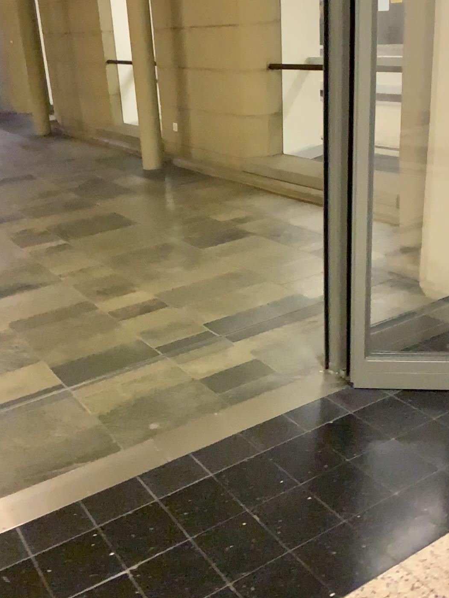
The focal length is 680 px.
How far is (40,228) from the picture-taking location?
16.1 ft

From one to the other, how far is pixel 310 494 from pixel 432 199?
5.42ft

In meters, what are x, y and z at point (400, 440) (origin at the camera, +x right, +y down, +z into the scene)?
(0.59, 0.48, 2.35)

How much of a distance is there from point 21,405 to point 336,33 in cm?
183

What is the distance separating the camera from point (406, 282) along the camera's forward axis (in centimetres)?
358

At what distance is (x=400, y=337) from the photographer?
2.82 metres

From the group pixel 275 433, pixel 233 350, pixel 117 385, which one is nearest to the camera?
pixel 275 433

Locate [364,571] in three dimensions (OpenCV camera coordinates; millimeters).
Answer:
(366, 714, 1836)

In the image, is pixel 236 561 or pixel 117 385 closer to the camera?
pixel 236 561

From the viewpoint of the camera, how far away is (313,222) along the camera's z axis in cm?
483

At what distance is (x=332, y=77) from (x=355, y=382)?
1158 millimetres

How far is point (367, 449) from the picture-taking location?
2310 millimetres

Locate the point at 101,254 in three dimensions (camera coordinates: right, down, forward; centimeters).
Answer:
(-80, -29, 435)

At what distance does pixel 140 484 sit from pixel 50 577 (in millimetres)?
428

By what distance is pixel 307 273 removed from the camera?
3.85 metres

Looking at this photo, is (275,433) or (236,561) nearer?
(236,561)

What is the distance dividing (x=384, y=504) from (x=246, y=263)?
2177mm

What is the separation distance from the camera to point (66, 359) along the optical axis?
3.03 meters

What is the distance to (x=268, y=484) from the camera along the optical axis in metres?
2.17

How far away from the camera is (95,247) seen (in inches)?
176

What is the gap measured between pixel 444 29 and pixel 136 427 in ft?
5.73

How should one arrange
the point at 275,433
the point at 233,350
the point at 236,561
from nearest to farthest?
the point at 236,561, the point at 275,433, the point at 233,350

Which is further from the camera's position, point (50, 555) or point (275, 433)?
point (275, 433)
